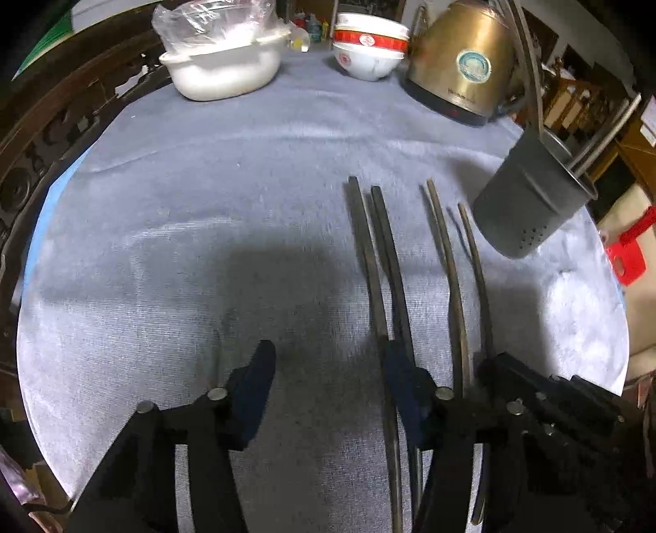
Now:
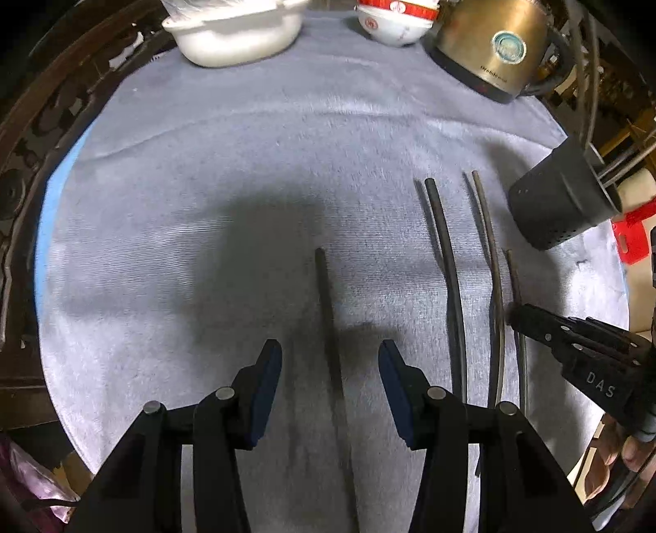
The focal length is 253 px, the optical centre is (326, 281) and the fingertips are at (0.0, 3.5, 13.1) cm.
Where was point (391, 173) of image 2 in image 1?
[340, 186]
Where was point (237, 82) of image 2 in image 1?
[217, 114]
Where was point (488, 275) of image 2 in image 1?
[444, 280]
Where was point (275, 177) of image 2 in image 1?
[239, 193]
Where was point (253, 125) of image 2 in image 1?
[224, 150]
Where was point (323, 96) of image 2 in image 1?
[288, 124]
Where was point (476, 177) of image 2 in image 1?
[431, 185]
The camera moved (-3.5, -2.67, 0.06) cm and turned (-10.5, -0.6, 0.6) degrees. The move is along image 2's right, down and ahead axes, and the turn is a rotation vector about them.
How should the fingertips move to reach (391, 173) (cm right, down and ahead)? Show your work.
Same point in image 1: (340, 186)
Lens distortion: too large to triangulate
Depth ≈ 17.0 cm
Right of the camera ≈ 4.8 cm
Down from the camera ≈ -8.0 cm
Offset = (right, down, depth) − fingertips = (4.8, -8.0, 17.0) − (0.0, 3.5, 13.1) = (4.8, -11.5, 3.9) cm
Would closing now pinch that exact spot? no
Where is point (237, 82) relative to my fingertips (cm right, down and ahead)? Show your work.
Same point in image 1: (217, 114)
Lens distortion: too large to triangulate
Depth ≈ 18.7 cm
Right of the camera ≈ -9.2 cm
Down from the camera ≈ -20.4 cm
Offset = (right, down, depth) − fingertips = (-9.2, -20.4, 18.7) − (0.0, 3.5, 13.1) = (-9.2, -23.9, 5.6) cm
Would closing now pinch that exact spot? no
